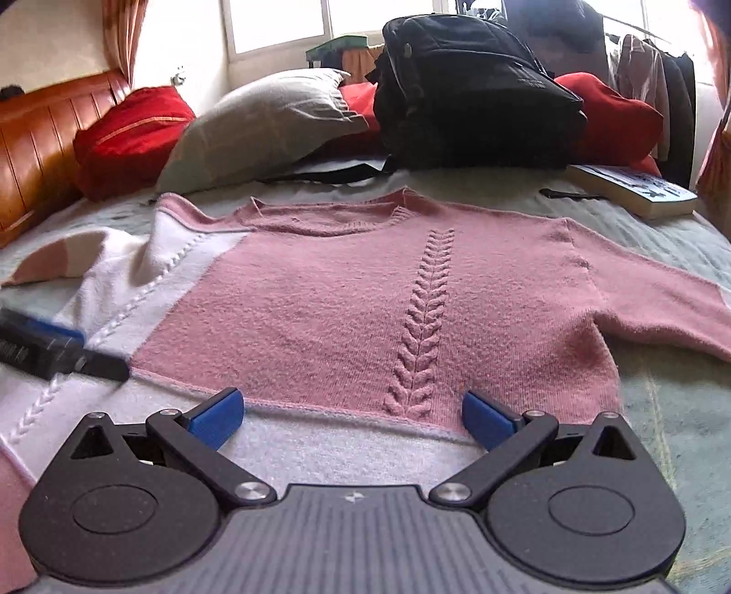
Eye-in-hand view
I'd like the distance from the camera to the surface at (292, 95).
I'd say 56.6 cm.
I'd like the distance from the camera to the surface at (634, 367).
I'd say 14.2 cm.
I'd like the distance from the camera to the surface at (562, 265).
I'd say 21.0 cm.
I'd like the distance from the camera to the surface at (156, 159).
I'd say 70.8 cm.
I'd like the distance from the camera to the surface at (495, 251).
I'd say 24.0 cm.
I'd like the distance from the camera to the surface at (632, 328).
I'd say 14.9 cm.
